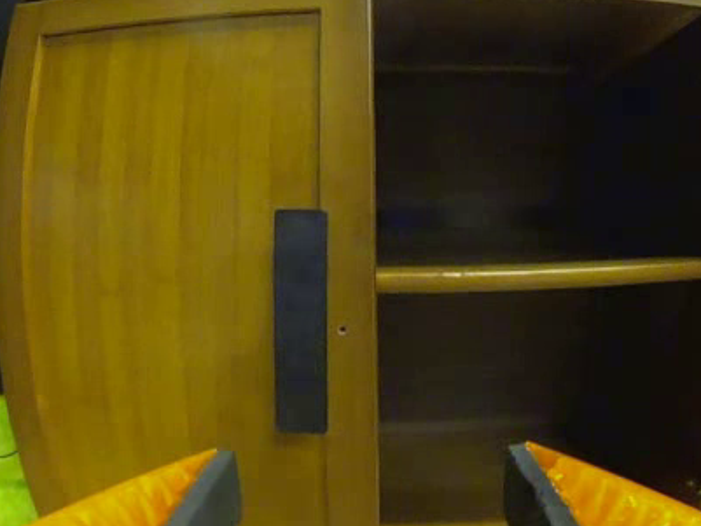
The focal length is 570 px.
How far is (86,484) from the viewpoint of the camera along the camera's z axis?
375 millimetres

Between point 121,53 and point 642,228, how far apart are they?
1.654 ft

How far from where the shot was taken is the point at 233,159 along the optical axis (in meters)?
0.34

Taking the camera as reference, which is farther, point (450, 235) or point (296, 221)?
point (450, 235)

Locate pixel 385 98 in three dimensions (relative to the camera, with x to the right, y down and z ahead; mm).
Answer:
(44, -237, 683)

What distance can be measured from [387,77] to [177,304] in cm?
47.3

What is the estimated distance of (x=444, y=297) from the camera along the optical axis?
738 millimetres

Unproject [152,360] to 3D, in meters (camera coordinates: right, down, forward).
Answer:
(-0.133, 0.078, 0.358)

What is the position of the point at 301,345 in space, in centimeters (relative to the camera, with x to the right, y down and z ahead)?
(-2.7, 5.3, 30.9)

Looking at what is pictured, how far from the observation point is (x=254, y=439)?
0.36m

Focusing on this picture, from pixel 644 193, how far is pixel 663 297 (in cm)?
12.3

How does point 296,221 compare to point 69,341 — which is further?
point 69,341

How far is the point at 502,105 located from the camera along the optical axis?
678 millimetres

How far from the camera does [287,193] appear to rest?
13.41 inches

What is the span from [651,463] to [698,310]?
200 mm

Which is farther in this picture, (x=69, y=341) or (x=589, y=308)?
(x=589, y=308)

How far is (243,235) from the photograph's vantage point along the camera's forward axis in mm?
345

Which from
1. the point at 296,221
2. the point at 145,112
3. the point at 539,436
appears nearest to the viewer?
the point at 296,221

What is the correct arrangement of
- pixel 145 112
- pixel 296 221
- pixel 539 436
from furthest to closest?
1. pixel 539 436
2. pixel 145 112
3. pixel 296 221

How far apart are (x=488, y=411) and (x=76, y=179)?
62.4cm

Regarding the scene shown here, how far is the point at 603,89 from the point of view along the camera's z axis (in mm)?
597

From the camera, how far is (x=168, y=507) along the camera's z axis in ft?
0.40

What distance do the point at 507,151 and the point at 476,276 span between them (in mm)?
397
